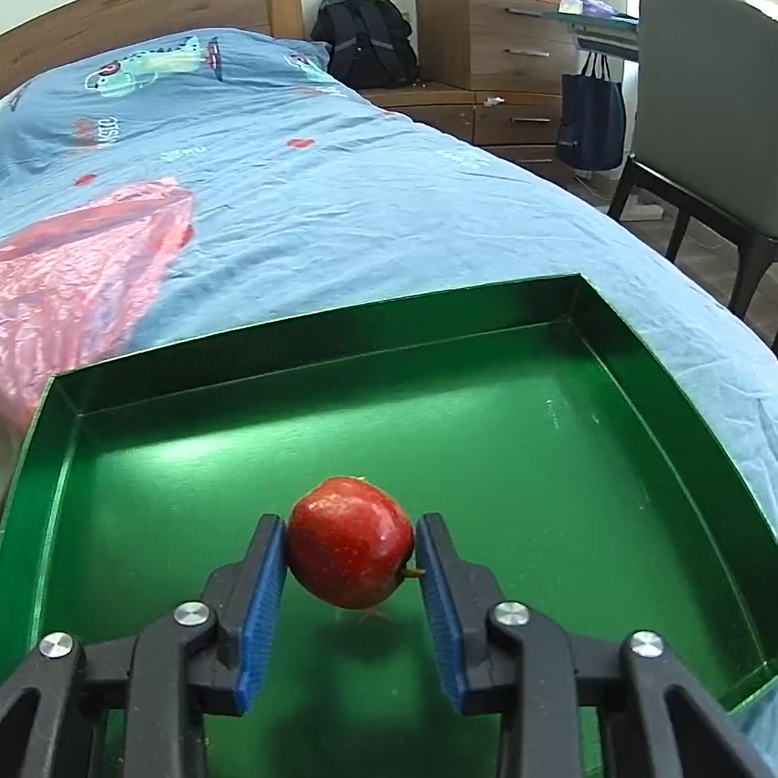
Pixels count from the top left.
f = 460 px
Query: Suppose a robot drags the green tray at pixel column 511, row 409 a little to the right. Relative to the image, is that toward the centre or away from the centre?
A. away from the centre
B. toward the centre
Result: A. away from the centre
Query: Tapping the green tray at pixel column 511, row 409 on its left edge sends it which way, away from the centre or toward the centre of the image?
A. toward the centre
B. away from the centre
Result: B. away from the centre
